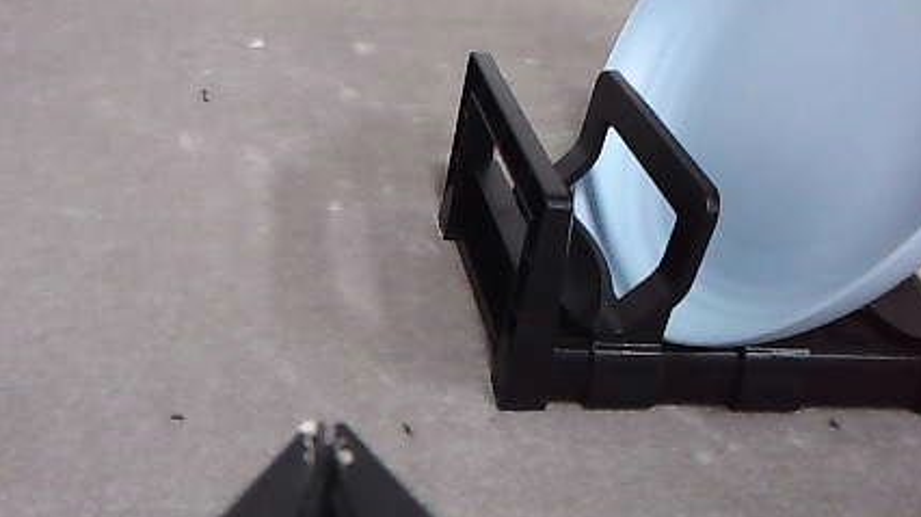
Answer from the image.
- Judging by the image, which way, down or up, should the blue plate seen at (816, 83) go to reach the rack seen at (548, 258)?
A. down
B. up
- A
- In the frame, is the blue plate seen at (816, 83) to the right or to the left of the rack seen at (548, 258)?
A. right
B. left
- A
